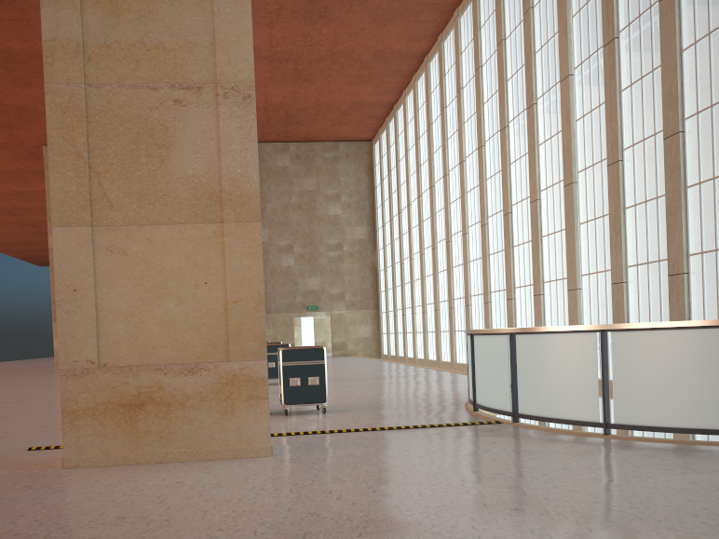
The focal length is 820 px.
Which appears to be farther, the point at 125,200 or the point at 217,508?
the point at 125,200

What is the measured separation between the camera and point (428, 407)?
750 inches

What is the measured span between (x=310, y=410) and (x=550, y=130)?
50.2ft

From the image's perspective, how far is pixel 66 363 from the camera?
11870 millimetres

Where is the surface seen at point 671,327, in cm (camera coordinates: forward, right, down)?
(1210, 455, 85)

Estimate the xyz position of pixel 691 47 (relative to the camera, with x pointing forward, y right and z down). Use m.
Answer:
(20.74, 8.03, -5.35)

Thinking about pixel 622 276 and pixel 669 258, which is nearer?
pixel 669 258

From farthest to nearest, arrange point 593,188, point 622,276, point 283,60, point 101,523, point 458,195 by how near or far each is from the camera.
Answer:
point 283,60 > point 458,195 > point 593,188 > point 622,276 > point 101,523

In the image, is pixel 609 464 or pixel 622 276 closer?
pixel 609 464

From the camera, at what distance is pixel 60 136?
12.1 m

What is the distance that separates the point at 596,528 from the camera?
7.03 metres

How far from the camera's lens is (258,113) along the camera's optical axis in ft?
191

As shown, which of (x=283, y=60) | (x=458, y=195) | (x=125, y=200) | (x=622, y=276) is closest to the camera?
(x=125, y=200)

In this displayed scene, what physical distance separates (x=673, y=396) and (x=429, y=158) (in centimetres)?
3677

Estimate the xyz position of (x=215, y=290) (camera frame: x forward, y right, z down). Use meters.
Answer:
(12.29, -2.15, 0.32)

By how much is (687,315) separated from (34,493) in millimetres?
16352

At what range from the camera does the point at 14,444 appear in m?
15.0

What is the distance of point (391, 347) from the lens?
6261cm

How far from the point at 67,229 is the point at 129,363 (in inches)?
84.2

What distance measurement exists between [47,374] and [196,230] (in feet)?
147

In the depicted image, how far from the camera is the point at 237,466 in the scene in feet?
37.0

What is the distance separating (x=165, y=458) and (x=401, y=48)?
38287 mm

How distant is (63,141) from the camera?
12134mm
